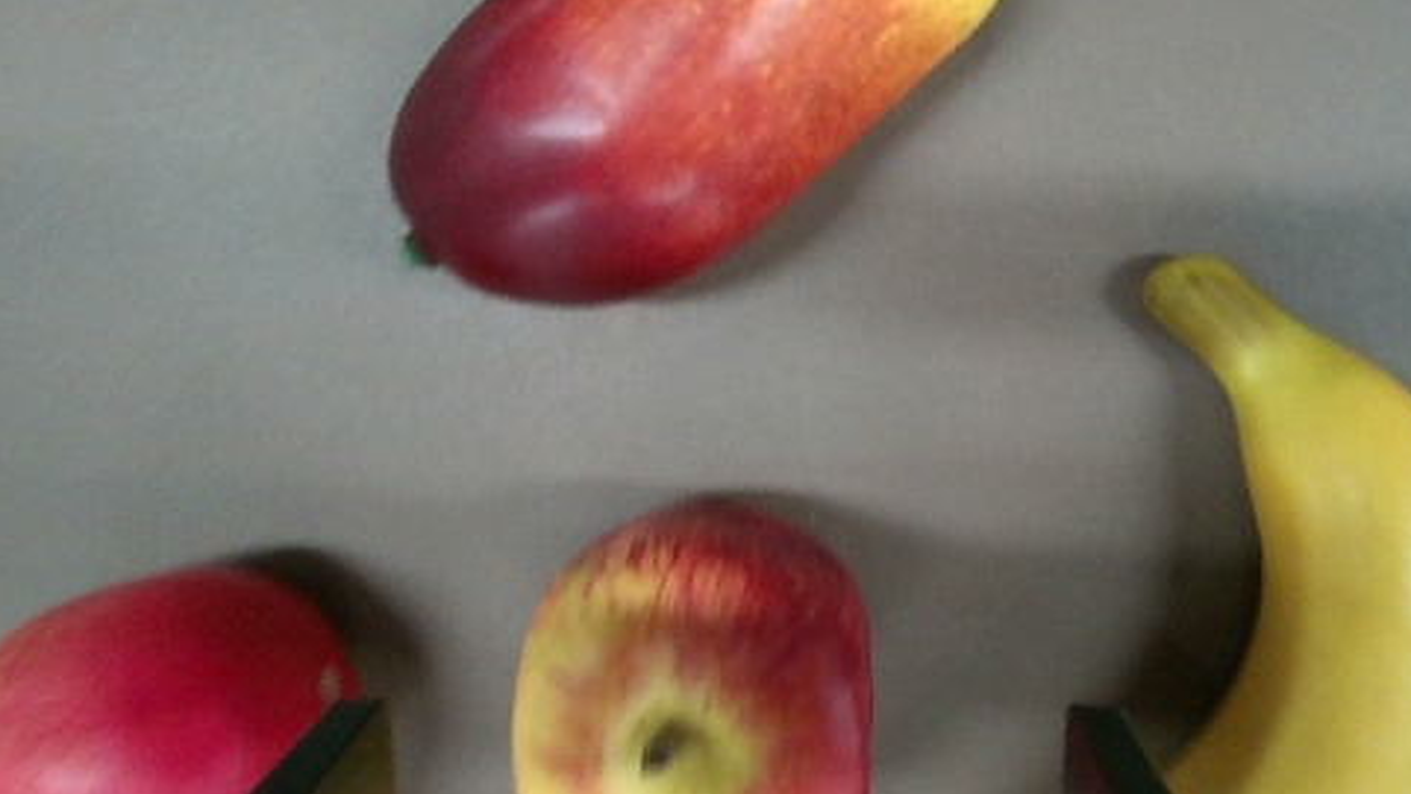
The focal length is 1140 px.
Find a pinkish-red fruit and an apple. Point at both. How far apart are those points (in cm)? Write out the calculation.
Pinkish-red fruit: at (110, 751), depth ≈ 19.9 cm
Apple: at (698, 707), depth ≈ 19.3 cm
Offset in the image plane ≈ 10.5 cm
Depth offset = 19.9 - 19.3 = 0.6 cm
Distance = √(offset in the image plane² + depth offset²) = √(10.5² + 0.6²) = 10.5 cm
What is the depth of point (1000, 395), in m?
0.25
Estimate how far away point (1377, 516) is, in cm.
21.0
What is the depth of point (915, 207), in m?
0.24
